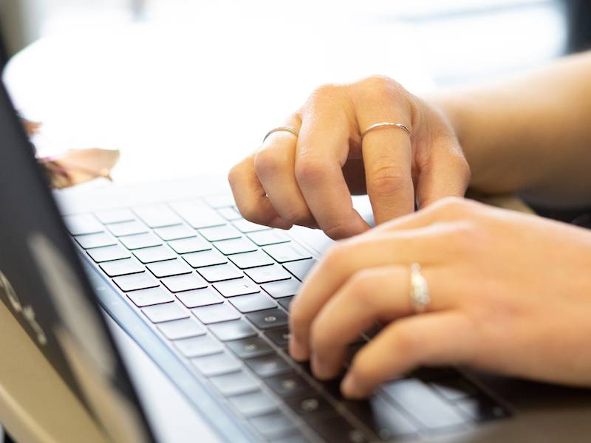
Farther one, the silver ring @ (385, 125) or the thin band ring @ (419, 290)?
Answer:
The farther one is the silver ring.
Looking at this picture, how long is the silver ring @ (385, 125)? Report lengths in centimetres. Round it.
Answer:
around 2 centimetres
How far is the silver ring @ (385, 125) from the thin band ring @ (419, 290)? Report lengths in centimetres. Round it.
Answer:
About 12 centimetres, straight-line.
